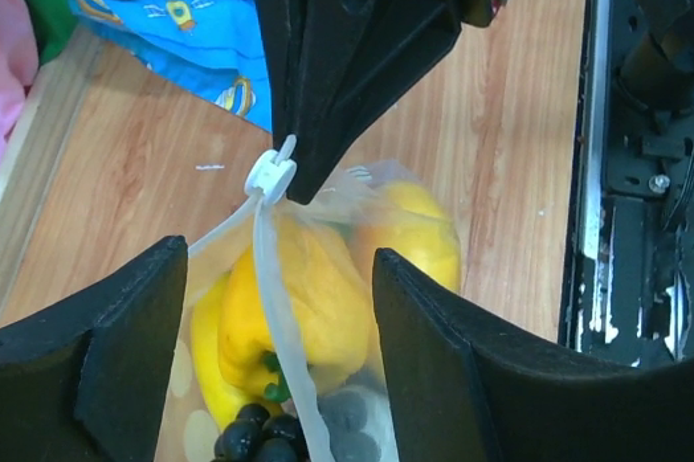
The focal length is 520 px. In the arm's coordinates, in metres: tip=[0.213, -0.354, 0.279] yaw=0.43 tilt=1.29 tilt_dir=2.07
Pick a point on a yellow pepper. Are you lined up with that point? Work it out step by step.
Yellow pepper: at (322, 282)
Where the gripper would land, going straight down: (319, 310)
Gap right in the picture ≈ 0.002 m
Gap up in the picture ≈ 0.013 m
Picture right, in the arm's axes = (cos(yaw), sin(yaw)) = (cos(0.43), sin(0.43)) = (0.909, 0.417)
Picture up, in the arm's axes = (-sin(yaw), cos(yaw)) = (-0.417, 0.909)
Move = gap right * picture right + gap up * picture up = 0.002 * (0.909, 0.417) + 0.013 * (-0.417, 0.909) = (-0.004, 0.013) m
Goal = tip + move = (0.213, -0.354) + (-0.004, 0.013) = (0.209, -0.341) m
Distance to move = sqrt((-0.004)^2 + 0.013^2) = 0.014 m
Lined up (within 0.02 m)? 0.014 < 0.02, so yes
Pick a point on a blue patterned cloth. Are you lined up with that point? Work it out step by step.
Blue patterned cloth: at (184, 17)
Where the gripper would land, going straight down: (319, 310)
Gap right in the picture ≈ -0.138 m
Gap up in the picture ≈ 0.288 m
Picture right, in the arm's axes = (cos(yaw), sin(yaw)) = (cos(0.43), sin(0.43)) = (0.909, 0.417)
Picture up, in the arm's axes = (-sin(yaw), cos(yaw)) = (-0.417, 0.909)
Move = gap right * picture right + gap up * picture up = -0.138 * (0.909, 0.417) + 0.288 * (-0.417, 0.909) = (-0.246, 0.204) m
Goal = tip + move = (0.213, -0.354) + (-0.246, 0.204) = (-0.033, -0.150) m
Distance to move = sqrt((-0.246)^2 + 0.204^2) = 0.320 m
Lined up (within 0.02 m)? 0.320 >= 0.02, so no
